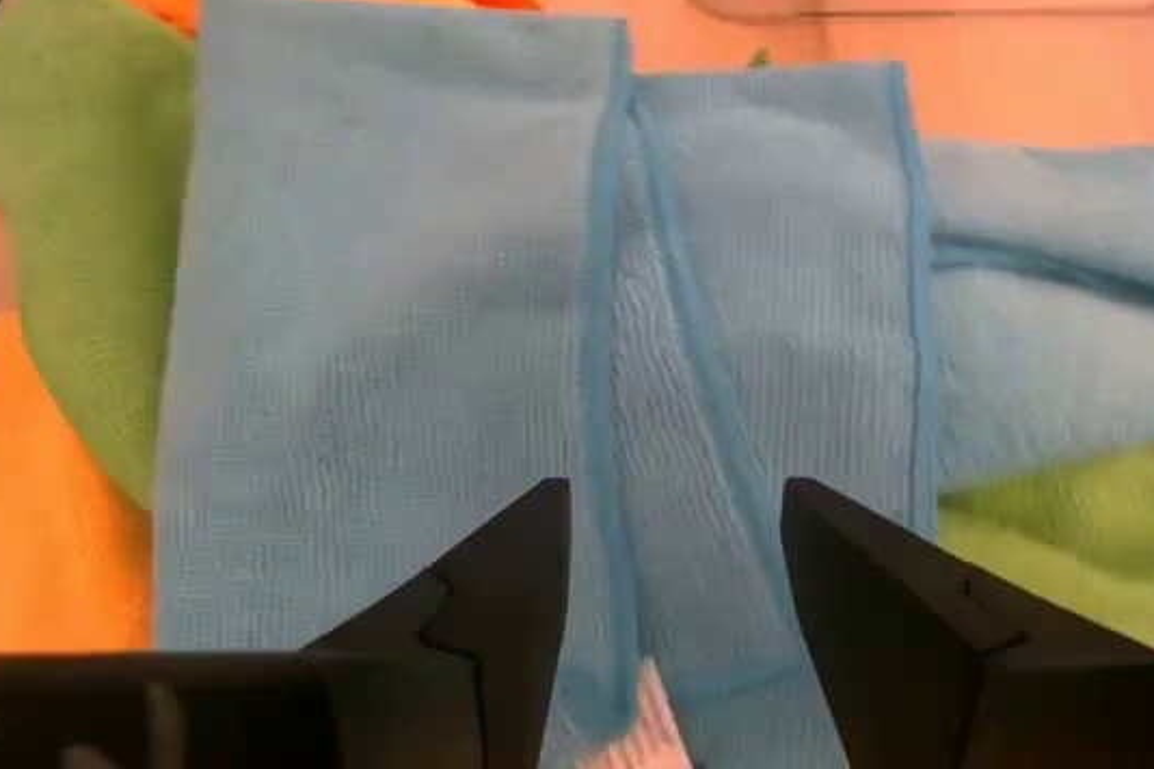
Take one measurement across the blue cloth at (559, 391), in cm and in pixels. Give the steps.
Physical size ≈ 15.9 cm
Opposite edges: (168, 360), (935, 421)
Size in the image = √((935 − 168)² + (421 − 360)²) = 769 px
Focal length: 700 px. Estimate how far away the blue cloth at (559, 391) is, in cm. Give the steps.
Distance from the camera = focal length × physical size / size in the image = 700 × 15.9 / 769 = 14.5 cm
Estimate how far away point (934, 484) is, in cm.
13.0
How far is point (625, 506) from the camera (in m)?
0.132
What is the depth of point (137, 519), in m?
0.159
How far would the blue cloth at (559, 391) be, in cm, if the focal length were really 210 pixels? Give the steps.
Distance from the camera = focal length × physical size / size in the image = 210 × 15.9 / 769 = 4.3 cm
